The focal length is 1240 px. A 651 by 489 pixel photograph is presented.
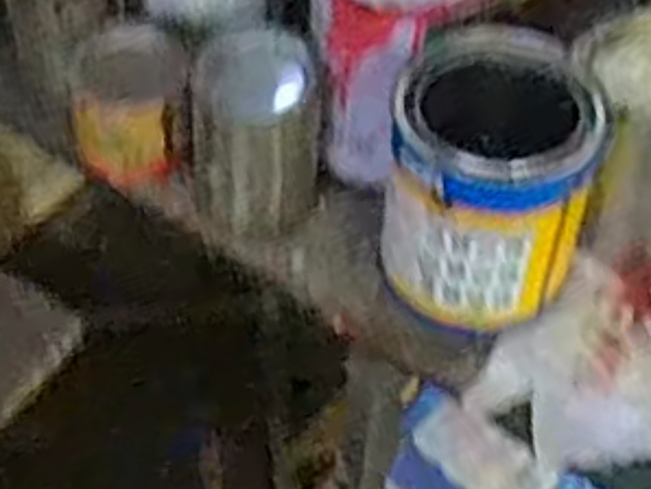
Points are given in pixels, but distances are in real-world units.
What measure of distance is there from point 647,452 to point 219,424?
948mm

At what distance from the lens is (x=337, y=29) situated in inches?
26.44

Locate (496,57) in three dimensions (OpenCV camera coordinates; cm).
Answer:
(8.8, -9.6, 64.8)

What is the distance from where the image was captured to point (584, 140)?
0.624 m

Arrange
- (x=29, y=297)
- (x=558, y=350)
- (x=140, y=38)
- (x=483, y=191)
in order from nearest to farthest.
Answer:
1. (x=483, y=191)
2. (x=558, y=350)
3. (x=140, y=38)
4. (x=29, y=297)

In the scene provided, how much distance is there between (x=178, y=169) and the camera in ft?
2.412

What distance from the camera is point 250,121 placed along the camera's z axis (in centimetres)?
68.1

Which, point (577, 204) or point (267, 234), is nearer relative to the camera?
point (577, 204)

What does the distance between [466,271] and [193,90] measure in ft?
0.598

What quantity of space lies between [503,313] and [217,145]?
18.4 cm

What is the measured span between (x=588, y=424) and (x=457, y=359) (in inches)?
3.23

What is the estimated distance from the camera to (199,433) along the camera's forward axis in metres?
1.542

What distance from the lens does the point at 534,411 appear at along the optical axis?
657 mm

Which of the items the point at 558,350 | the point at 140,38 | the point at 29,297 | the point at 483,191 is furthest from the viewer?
the point at 29,297

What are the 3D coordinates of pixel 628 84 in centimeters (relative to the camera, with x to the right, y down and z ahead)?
(16.2, -8.6, 67.8)

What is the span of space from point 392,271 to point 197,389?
0.894 metres

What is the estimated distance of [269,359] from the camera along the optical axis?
1540 millimetres

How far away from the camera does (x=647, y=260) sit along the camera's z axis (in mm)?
701

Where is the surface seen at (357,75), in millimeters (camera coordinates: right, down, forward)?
(17, -92, 676)

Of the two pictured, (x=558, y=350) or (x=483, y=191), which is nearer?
(x=483, y=191)

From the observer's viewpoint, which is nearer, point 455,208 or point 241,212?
point 455,208

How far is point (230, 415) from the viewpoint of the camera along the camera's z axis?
1.542m

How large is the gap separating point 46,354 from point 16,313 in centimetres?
3.9
